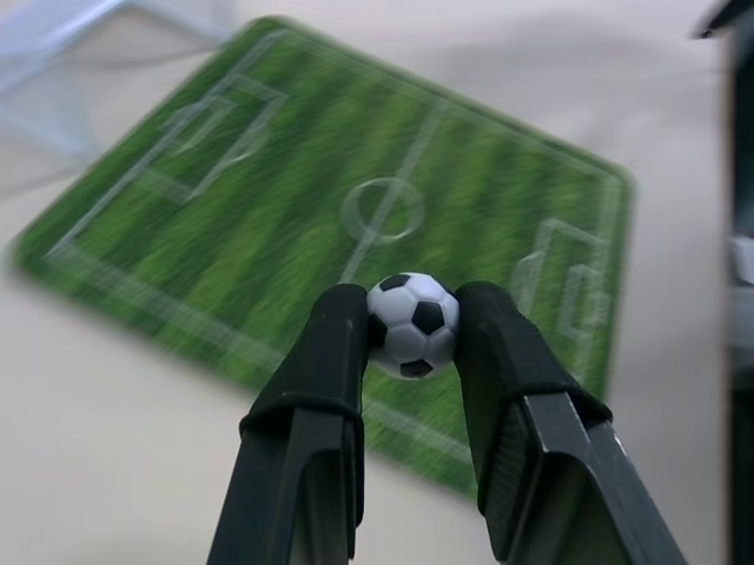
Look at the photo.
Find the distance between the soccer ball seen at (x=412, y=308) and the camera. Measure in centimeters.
8.5 centimeters
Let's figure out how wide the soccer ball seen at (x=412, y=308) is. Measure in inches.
0.7 inches
